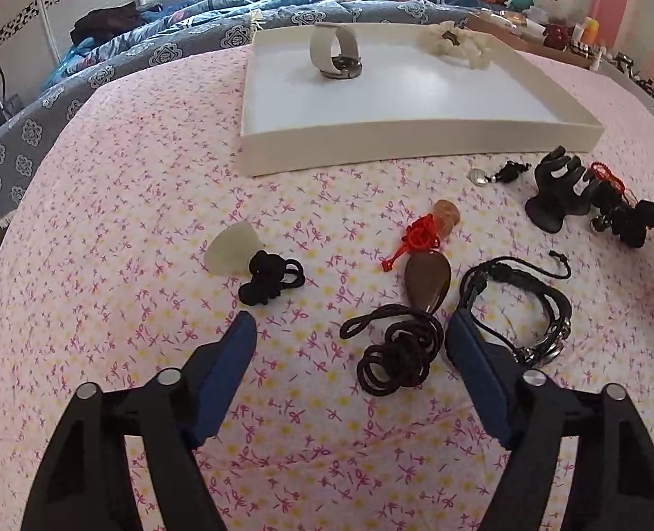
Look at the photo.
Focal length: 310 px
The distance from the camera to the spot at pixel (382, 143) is 19.1cm.
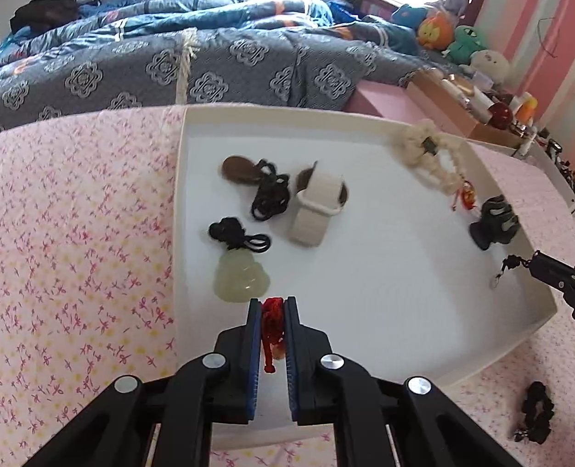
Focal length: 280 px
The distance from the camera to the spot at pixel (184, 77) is 47.2cm.
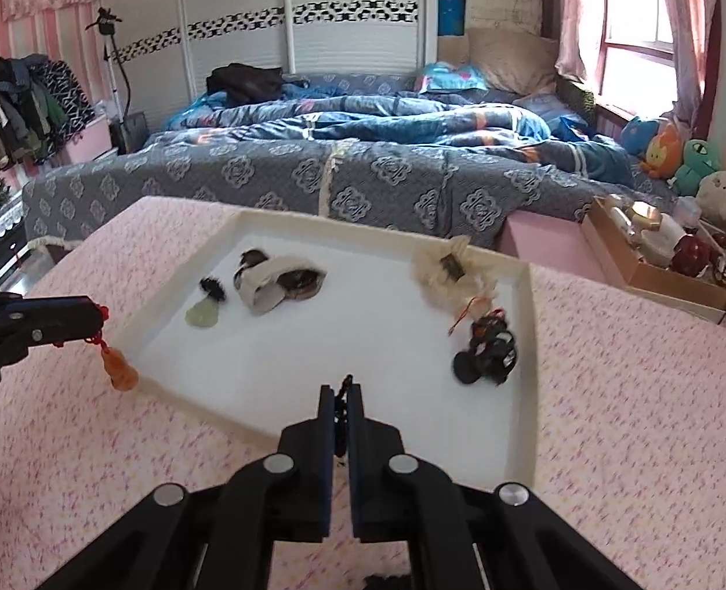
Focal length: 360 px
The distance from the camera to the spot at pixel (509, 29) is 182.1cm.
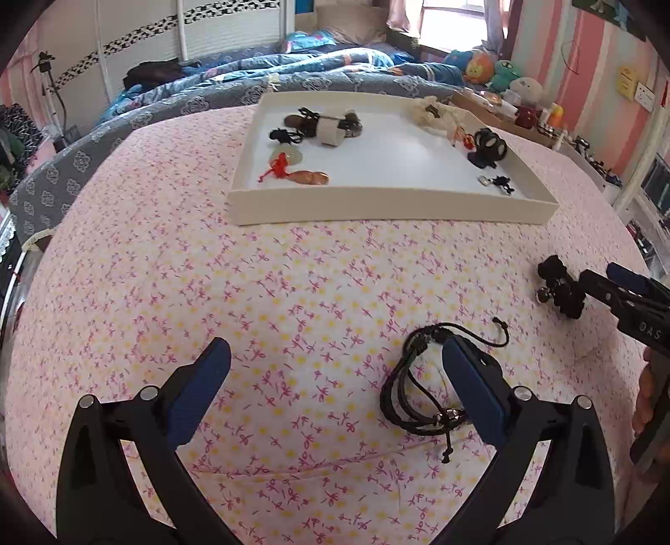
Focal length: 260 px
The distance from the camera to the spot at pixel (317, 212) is 18.7cm.
